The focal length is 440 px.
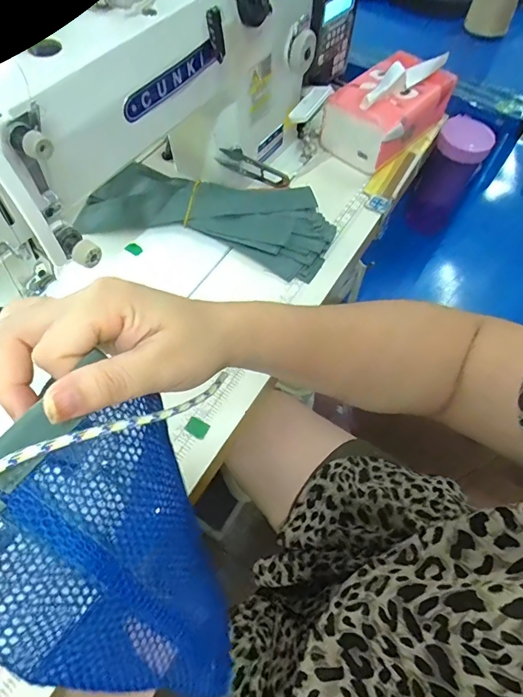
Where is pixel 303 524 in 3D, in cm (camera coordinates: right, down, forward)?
(4.9, 20.5, 51.5)

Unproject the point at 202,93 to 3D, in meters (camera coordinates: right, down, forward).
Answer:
(-0.054, -0.232, 0.402)

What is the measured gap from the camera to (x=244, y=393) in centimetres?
40.3

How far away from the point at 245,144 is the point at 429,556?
45.7cm

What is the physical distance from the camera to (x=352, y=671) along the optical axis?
0.954ft

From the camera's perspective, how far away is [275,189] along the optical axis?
0.552 metres

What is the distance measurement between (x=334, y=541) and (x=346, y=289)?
13.87 inches

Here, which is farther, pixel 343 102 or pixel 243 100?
pixel 343 102

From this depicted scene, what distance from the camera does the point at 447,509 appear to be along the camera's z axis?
0.500 metres

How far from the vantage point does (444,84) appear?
610 millimetres

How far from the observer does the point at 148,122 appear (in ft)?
1.181

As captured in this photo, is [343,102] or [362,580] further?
[343,102]

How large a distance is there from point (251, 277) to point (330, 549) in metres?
0.309

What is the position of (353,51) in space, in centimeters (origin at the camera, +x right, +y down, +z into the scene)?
(20.5, -66.0, 98.3)

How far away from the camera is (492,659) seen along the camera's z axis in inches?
8.43

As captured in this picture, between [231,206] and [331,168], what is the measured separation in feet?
0.530

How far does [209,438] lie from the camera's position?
0.385 meters

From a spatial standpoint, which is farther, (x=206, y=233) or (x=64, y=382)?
(x=206, y=233)

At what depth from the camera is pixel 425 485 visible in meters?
0.536

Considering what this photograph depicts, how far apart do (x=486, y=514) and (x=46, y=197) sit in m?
0.355

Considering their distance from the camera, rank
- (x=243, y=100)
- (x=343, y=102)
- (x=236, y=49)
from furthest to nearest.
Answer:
(x=343, y=102) > (x=243, y=100) > (x=236, y=49)

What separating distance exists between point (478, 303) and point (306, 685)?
1.202m

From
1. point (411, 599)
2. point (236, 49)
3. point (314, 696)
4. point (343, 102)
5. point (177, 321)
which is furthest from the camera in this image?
point (343, 102)
